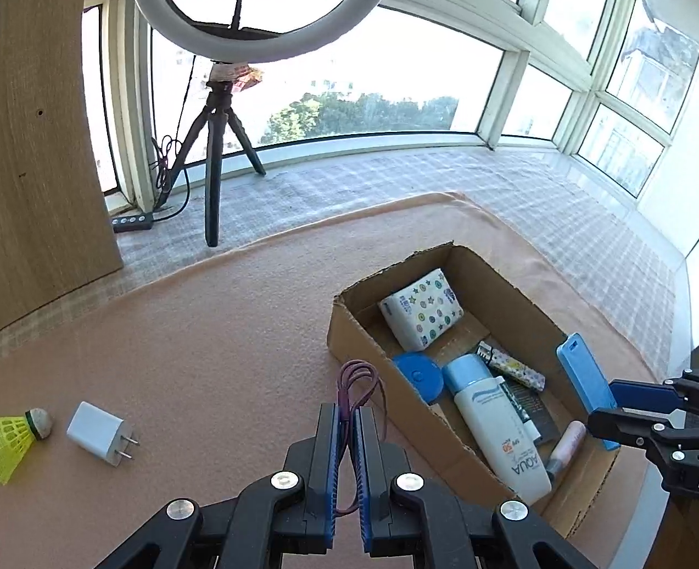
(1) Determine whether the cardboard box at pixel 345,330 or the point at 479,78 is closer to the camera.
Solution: cardboard box at pixel 345,330
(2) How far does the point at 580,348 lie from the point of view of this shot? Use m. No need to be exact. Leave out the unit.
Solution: 0.18
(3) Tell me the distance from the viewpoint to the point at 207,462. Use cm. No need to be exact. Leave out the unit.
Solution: 21
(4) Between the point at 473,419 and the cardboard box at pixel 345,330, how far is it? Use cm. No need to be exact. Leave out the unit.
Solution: 13
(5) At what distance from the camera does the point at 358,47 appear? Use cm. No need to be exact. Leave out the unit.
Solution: 52
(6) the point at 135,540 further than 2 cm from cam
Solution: yes
